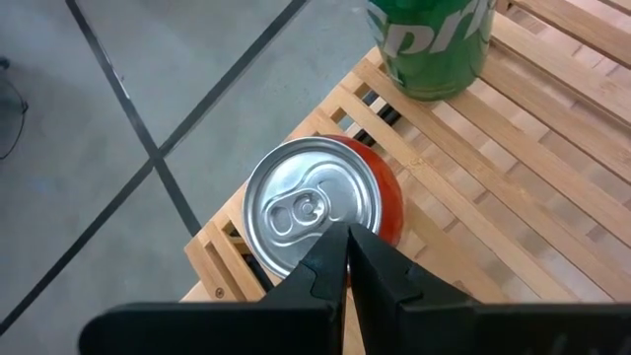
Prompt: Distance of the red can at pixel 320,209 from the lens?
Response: 123 millimeters.

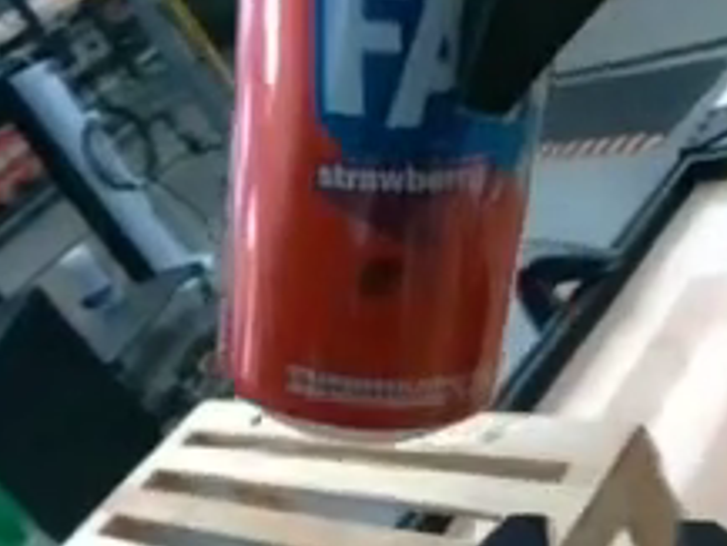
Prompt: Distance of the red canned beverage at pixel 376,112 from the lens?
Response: 209 millimeters.

